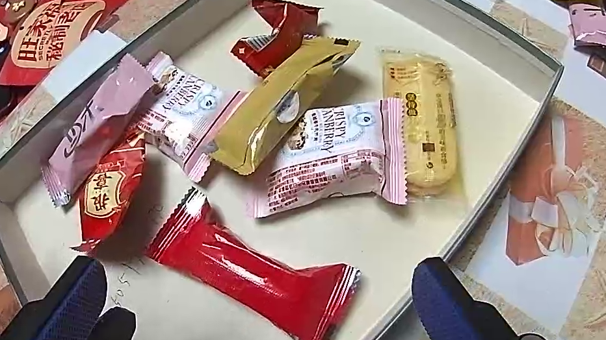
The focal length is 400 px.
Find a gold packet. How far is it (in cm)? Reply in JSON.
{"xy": [277, 104], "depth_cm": 18.2}
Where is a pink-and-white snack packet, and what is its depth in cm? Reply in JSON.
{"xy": [342, 151], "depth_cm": 17.4}
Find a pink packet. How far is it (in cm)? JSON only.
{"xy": [104, 119], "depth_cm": 21.0}
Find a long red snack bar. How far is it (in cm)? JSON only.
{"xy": [306, 303], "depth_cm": 15.5}
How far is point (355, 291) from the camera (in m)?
0.169
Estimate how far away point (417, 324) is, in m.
0.157
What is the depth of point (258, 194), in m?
0.191
